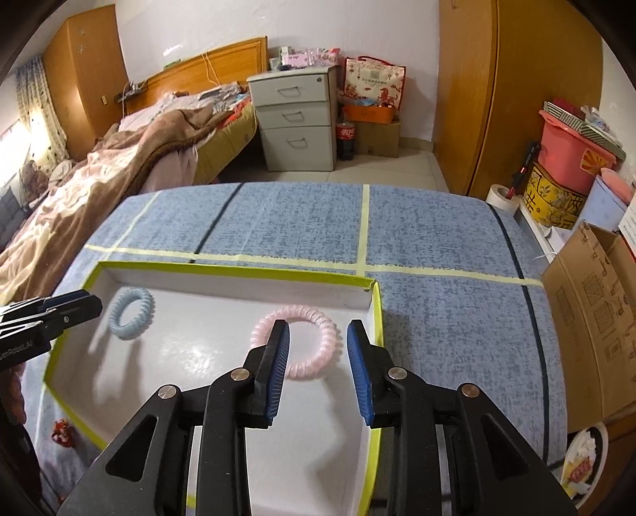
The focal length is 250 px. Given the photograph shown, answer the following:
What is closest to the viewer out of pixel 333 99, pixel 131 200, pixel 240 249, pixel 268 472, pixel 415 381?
pixel 415 381

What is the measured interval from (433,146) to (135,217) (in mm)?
1680

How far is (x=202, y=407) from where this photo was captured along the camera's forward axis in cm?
6.5

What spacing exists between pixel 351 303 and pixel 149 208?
0.315 m

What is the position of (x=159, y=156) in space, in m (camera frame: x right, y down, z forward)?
(-0.481, -0.338, 0.585)

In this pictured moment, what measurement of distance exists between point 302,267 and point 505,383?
181 mm

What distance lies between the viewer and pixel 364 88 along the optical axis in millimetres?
1089

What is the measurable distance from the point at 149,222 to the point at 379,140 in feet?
4.438

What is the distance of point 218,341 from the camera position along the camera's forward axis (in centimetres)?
15.7

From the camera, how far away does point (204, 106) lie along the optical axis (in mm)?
1022

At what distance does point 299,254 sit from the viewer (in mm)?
205

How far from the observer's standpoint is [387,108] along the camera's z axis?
1.121 metres

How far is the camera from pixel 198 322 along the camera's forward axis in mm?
169

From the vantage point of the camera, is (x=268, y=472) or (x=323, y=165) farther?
(x=323, y=165)

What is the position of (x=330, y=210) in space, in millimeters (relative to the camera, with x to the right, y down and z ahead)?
(14, -56, 237)

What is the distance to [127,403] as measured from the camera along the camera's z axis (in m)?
0.123

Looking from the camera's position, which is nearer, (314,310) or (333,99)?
(314,310)
